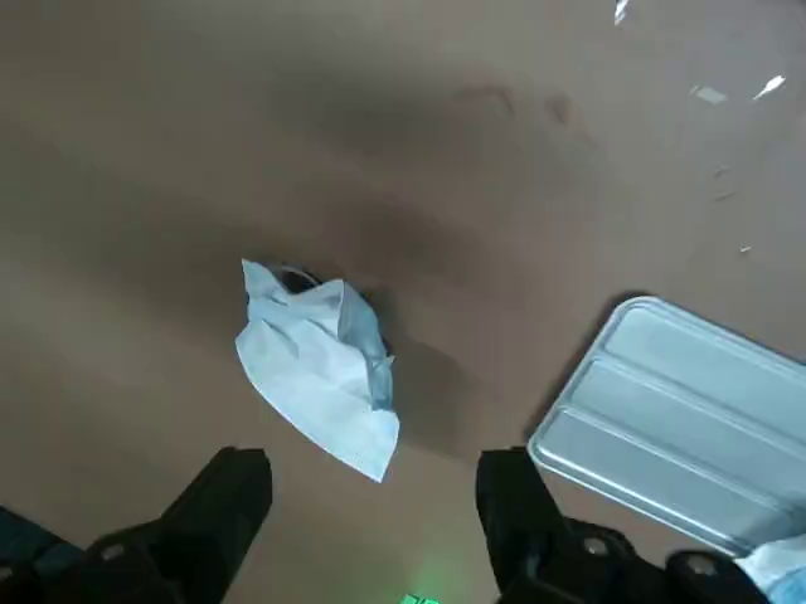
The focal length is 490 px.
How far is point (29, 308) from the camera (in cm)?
46.1
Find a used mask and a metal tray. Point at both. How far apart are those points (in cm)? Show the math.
Used mask: at (321, 365), depth ≈ 33.8 cm
Metal tray: at (680, 422), depth ≈ 32.4 cm
Gap across the image ≈ 24.5 cm
Depth gap = 33.8 − 32.4 = 1.4 cm
Distance = √(gap across the image² + depth gap²) = √(24.5² + 1.4²) = 24.5 cm
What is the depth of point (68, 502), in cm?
58.4
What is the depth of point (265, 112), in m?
0.319
